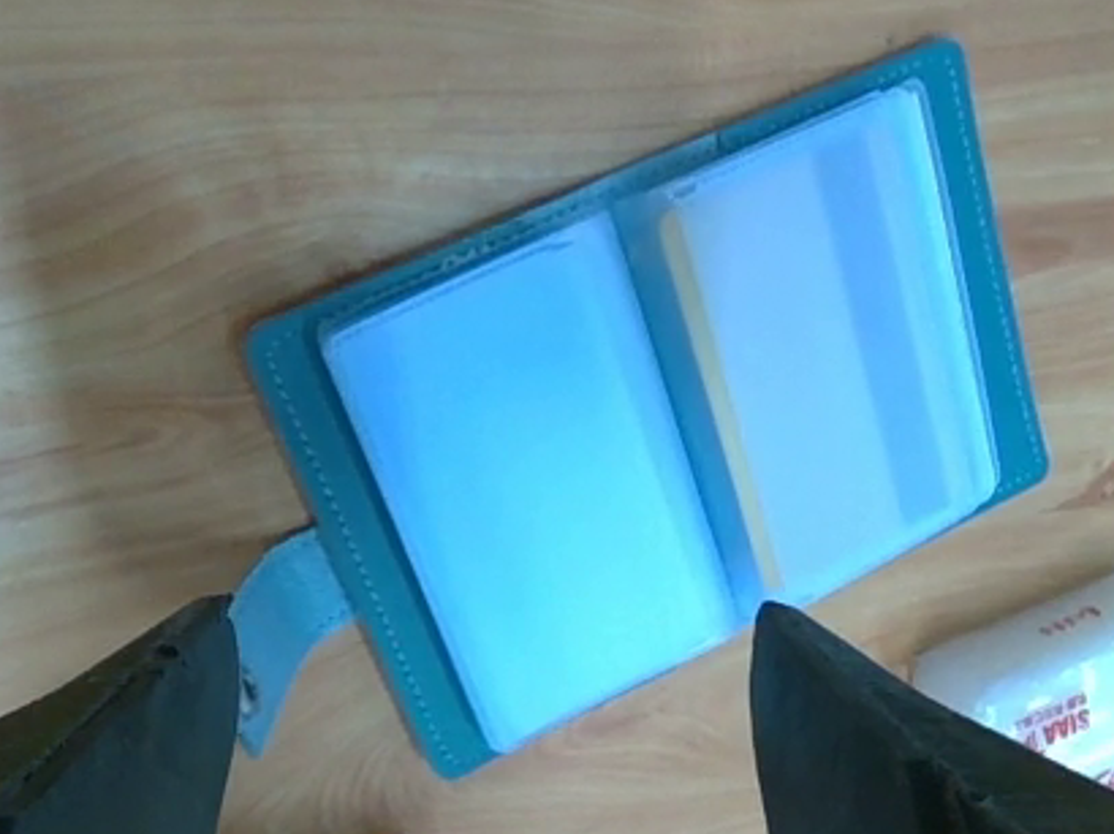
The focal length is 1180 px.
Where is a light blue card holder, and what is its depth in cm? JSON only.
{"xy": [653, 406], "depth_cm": 23.5}
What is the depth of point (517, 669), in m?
0.24
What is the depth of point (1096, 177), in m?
0.26
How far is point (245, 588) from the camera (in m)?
0.23
